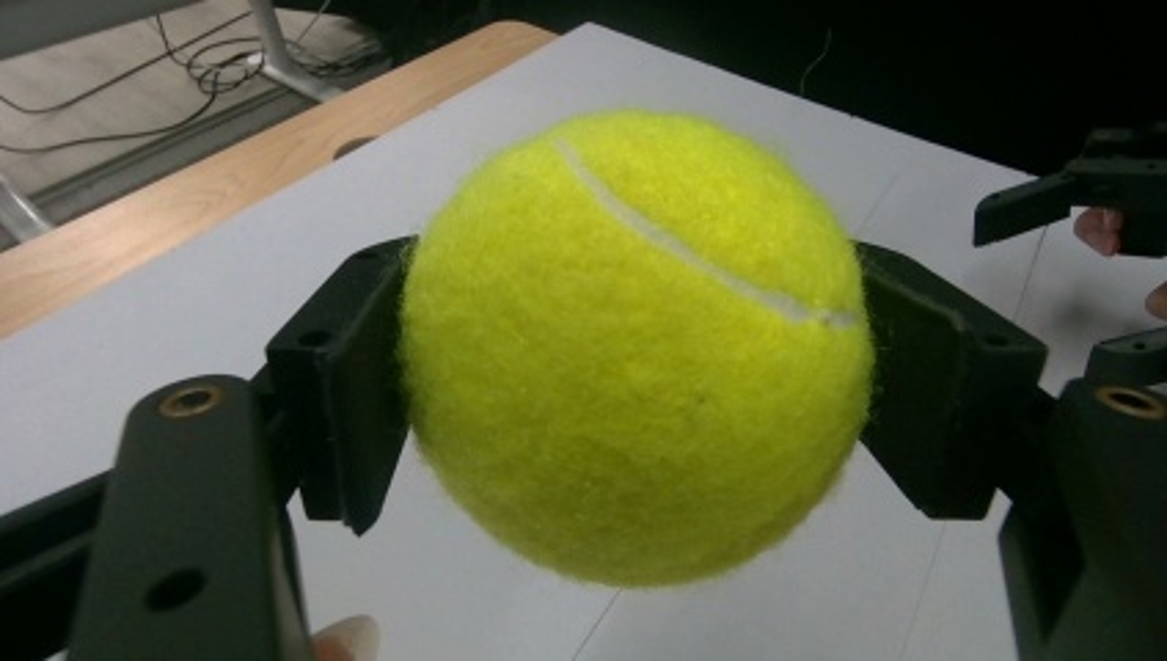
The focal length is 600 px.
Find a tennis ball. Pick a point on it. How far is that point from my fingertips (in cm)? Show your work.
Where the fingertips would meet: pixel (609, 304), depth ≈ 10.8 cm
Tennis ball: pixel (634, 345), depth ≈ 7.0 cm
Forward = object depth - fingertip depth = 7.0 - 10.8 = -3.8 cm
Right of the fingertips ≈ 0.1 cm
Down from the fingertips ≈ 0.6 cm
Distance = sqrt(forward^2 + right^2 + down^2) = sqrt((-3.8)^2 + 0.1^2 + 0.6^2) = 3.8 cm
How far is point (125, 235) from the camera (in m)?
0.36
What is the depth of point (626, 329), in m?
0.07
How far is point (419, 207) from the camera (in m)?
0.36
